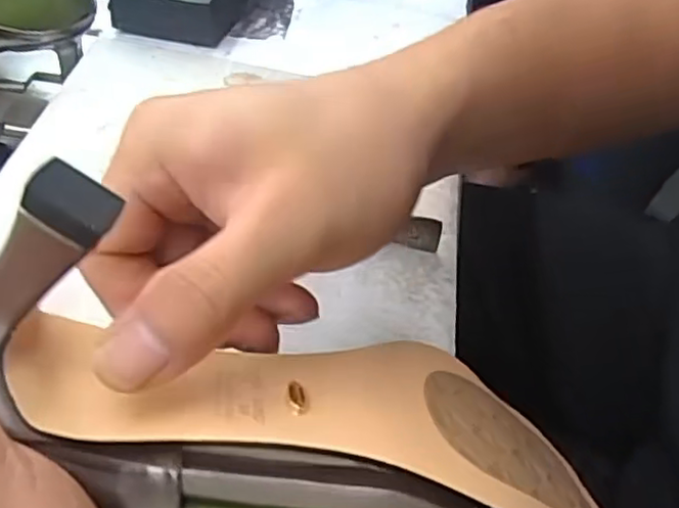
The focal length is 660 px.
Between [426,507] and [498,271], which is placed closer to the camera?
[426,507]

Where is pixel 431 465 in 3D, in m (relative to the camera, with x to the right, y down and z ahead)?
(0.025, 0.056, 0.181)

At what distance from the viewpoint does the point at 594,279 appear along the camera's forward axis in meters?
0.528

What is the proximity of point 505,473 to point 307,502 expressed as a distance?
2.45 inches

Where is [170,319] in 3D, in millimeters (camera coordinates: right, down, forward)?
(-43, 16, 170)

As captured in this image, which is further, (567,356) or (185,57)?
(567,356)

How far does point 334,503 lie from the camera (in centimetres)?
18.1

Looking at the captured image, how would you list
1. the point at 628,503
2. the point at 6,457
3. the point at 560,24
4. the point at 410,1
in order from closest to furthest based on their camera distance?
1. the point at 6,457
2. the point at 560,24
3. the point at 628,503
4. the point at 410,1

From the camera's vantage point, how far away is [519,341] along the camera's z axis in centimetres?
53.4

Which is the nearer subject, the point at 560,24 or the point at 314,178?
the point at 314,178

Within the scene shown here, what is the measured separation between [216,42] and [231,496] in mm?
328

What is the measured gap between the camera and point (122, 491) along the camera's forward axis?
0.566 ft

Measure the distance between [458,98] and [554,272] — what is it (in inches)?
13.80

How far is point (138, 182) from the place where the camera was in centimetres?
19.9

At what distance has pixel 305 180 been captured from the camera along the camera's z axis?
0.597 feet

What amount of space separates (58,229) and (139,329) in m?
0.033

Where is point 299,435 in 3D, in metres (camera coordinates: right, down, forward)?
(-0.010, 0.047, 0.176)

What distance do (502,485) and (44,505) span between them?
0.395 feet

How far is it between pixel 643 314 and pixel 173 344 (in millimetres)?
452

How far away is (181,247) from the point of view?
0.227 meters

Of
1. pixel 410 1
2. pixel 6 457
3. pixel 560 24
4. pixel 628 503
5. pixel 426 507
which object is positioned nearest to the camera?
pixel 6 457

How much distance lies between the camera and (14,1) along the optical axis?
16.24 inches

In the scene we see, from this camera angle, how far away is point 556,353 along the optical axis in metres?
0.530
